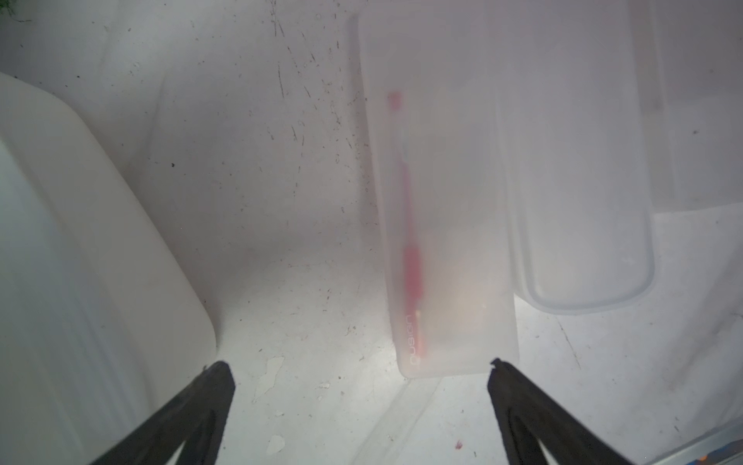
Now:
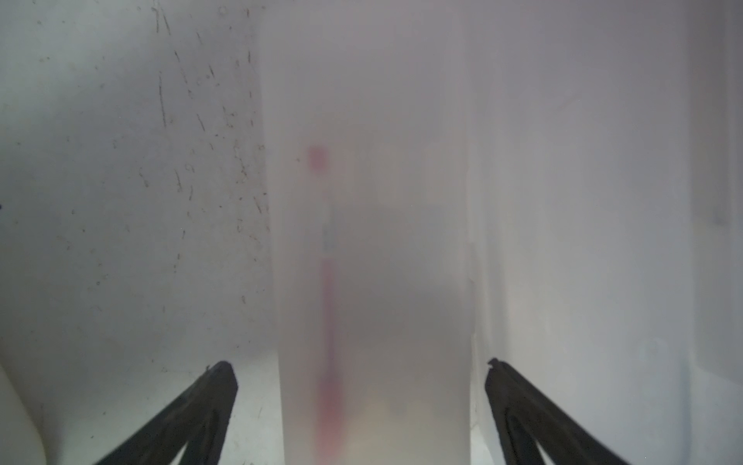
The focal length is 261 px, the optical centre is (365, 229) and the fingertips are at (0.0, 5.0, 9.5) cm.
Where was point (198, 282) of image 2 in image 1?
[310, 201]
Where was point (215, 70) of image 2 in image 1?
[315, 56]
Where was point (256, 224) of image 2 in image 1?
[348, 156]
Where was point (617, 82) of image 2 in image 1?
[588, 31]
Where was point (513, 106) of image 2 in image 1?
[519, 53]
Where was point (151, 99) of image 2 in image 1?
[273, 80]
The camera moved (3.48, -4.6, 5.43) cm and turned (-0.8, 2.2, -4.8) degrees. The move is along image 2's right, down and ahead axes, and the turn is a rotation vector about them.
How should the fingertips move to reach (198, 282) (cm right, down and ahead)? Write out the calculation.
Same point in image 1: (310, 201)
Lens distortion: small
Corrected for the turn = (310, 201) rotated by (0.8, -2.2, 4.8) degrees = (302, 192)
Disparity in x = 302 - 198 = 104 px
Pixels from centre = 302 - 365 = -63 px
Depth = (focal length × move right - pixels from centre × move ahead) / disparity = (261 × 3.48 - (-63) × 5.43) / 104 = (908.28 - (-342.09)) / 104 = 1250.37 / 104 = 12.0 cm
Right of the camera = (x - centre x) × depth / focal length = (198 - 365) × 12.0 / 261 = -7.7 cm
Down from the camera = (y - centre y) × depth / focal length = (282 - 229) × 12.0 / 261 = 2.4 cm
Offset = (right, down, depth) - fingertips = (-7.7, 2.4, 12.0) - (0.0, 5.0, 9.5) = (-7.7, -2.6, 2.5) cm
Between the fingers? no
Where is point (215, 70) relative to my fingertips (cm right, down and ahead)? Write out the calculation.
Same point in image 1: (315, 56)
Lens distortion: small
Corrected for the turn = (315, 56) rotated by (0.8, -2.2, 4.8) degrees = (319, 45)
Disparity in x = 319 - 215 = 104 px
Pixels from centre = 319 - 365 = -46 px
Depth = (focal length × move right - pixels from centre × move ahead) / disparity = (261 × 3.48 - (-46) × 5.43) / 104 = (908.28 - (-249.78)) / 104 = 1158.06 / 104 = 11.1 cm
Right of the camera ≈ -6.4 cm
Down from the camera ≈ -6.3 cm
Offset = (right, down, depth) - fingertips = (-6.4, -6.3, 11.1) - (0.0, 5.0, 9.5) = (-6.4, -11.3, 1.6) cm
Between the fingers? no
